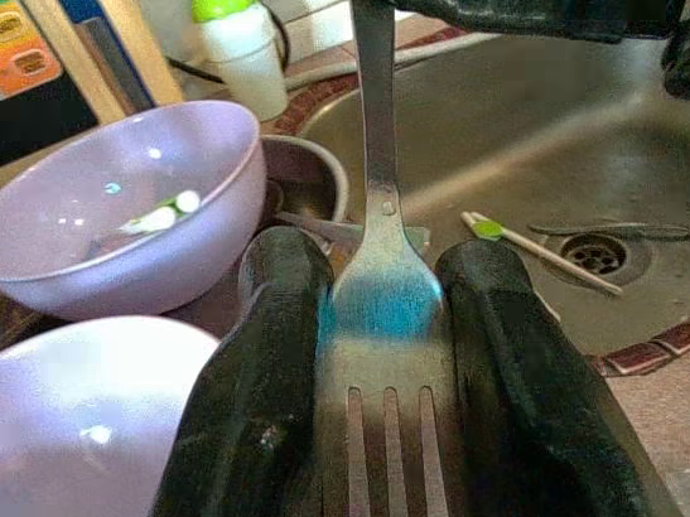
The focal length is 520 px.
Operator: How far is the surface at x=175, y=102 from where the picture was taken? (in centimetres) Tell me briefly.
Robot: Looking through the camera, the surface at x=175, y=102 is about 28.8 cm away.
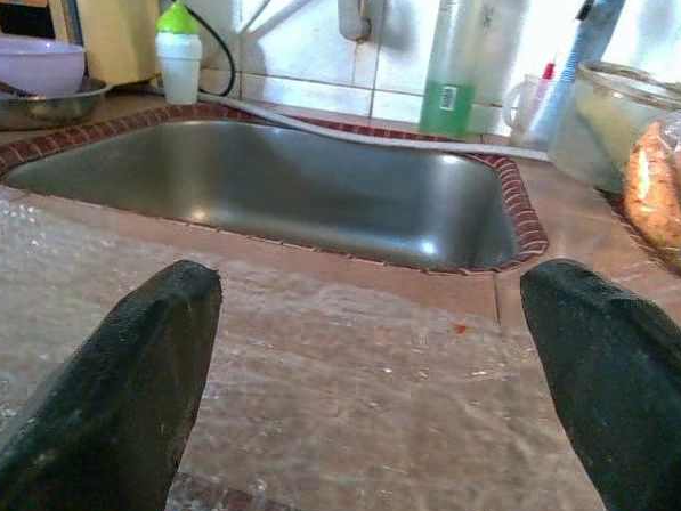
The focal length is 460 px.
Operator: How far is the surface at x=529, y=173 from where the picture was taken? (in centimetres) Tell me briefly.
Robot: Looking through the camera, the surface at x=529, y=173 is about 44.8 cm away.
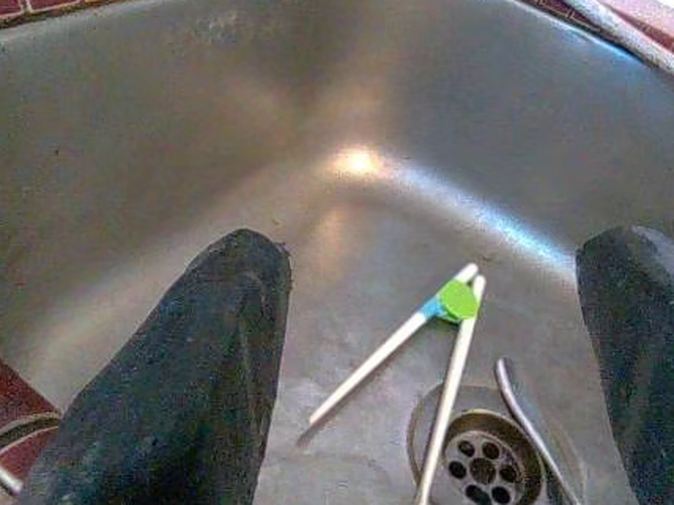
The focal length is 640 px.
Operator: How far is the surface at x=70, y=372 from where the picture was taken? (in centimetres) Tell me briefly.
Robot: Looking through the camera, the surface at x=70, y=372 is about 27.4 cm away.
